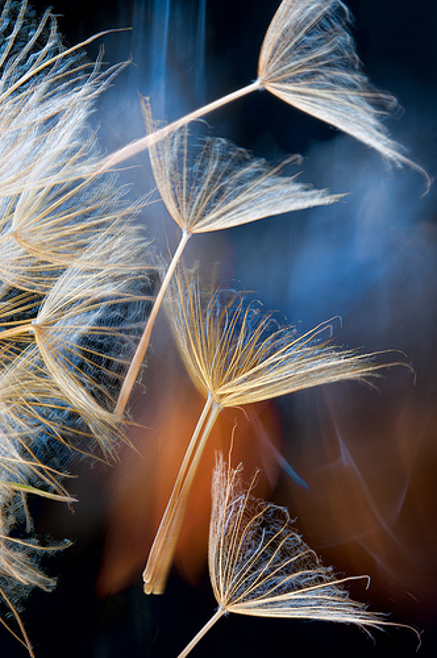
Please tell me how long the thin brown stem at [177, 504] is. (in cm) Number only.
2.0

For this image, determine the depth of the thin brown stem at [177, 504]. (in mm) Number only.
79

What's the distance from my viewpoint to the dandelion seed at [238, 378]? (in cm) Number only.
7.8

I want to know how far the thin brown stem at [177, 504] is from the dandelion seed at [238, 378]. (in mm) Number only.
14

